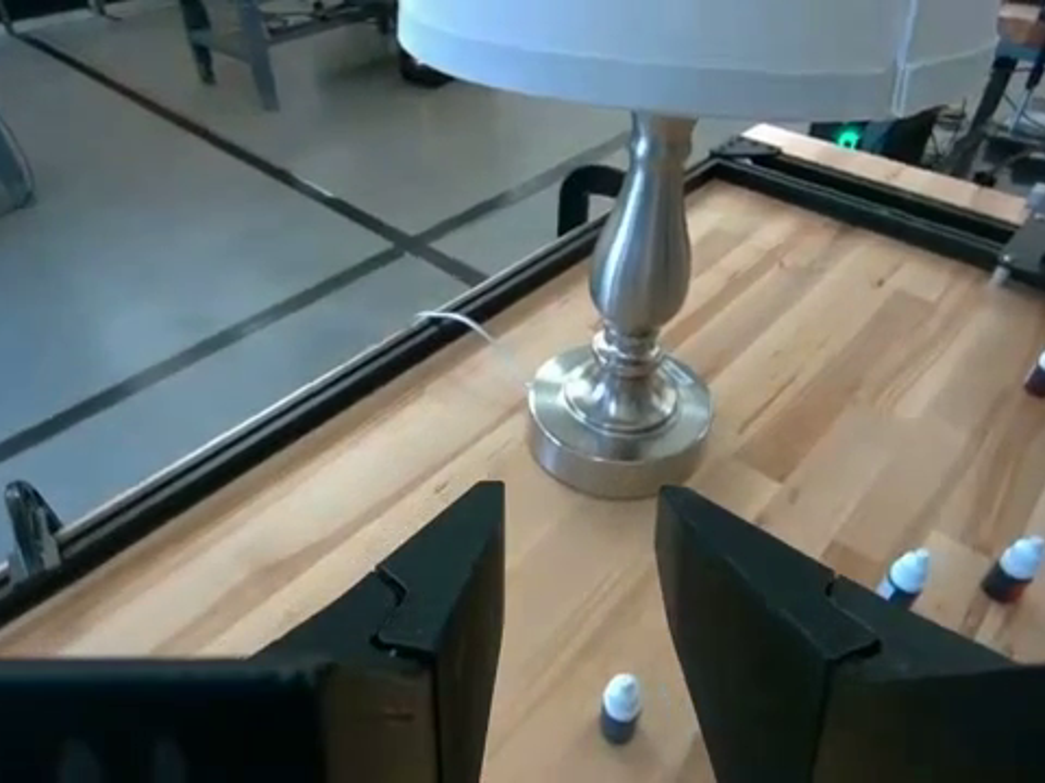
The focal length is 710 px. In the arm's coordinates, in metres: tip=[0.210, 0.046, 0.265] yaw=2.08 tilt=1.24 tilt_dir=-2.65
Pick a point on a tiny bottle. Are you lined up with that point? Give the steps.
Tiny bottle: pixel (1009, 577)
Where the gripper would land if lowered straight down: below the image
Gap right in the image: about 0.280 m
Gap up in the image: about 0.173 m
Image right, in the arm's axes = (cos(yaw), sin(yaw)) = (cos(2.08), sin(2.08)) = (-0.487, 0.873)
Image up, in the arm's axes = (-sin(yaw), cos(yaw)) = (-0.873, -0.487)
Move = gap right * image right + gap up * image up = 0.280 * (-0.487, 0.873) + 0.173 * (-0.873, -0.487) = (-0.287, 0.160) m
Target = tip + move = (0.210, 0.046) + (-0.287, 0.160) = (-0.077, 0.206) m
Distance to move = sqrt((-0.287)^2 + 0.160^2) = 0.329 m
Lined up (within 0.02 m)? 0.329 >= 0.02, so no
